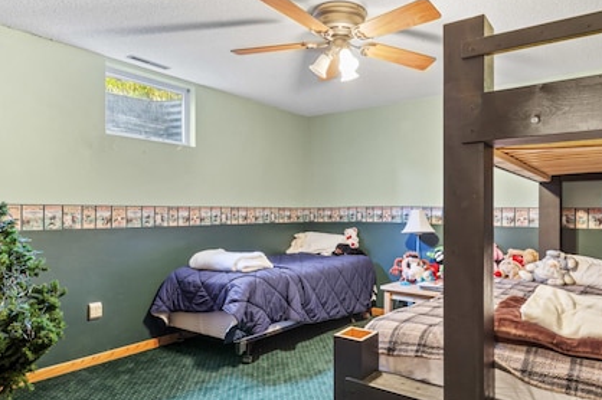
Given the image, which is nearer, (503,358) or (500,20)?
(503,358)

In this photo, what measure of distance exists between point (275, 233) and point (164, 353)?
1.75 m

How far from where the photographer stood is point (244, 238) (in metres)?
4.41

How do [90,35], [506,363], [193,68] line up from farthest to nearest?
1. [193,68]
2. [90,35]
3. [506,363]

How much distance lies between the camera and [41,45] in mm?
3130

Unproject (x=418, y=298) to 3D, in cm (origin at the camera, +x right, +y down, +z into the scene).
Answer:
(102, 85, 346)

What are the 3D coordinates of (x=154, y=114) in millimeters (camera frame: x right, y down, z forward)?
(-1261, -746, 3877)

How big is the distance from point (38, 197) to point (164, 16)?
1.54 metres

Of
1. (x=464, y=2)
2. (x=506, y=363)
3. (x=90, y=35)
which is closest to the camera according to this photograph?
(x=506, y=363)

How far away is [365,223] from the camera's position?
185 inches

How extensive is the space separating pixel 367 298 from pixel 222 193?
1823 millimetres

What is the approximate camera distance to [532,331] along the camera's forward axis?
1.49 meters

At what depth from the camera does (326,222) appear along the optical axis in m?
5.06

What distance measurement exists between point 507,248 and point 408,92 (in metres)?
1.78

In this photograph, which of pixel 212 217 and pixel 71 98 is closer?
pixel 71 98

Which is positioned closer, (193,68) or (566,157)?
(566,157)

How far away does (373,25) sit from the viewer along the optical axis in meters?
2.12

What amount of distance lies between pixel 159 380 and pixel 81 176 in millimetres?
1606

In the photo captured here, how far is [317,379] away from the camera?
9.28 feet

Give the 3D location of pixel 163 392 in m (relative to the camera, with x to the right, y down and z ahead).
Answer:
(-0.86, 1.24, 2.73)

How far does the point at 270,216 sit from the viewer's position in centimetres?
473

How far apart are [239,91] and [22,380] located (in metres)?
2.88

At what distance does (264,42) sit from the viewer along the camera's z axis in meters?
2.94
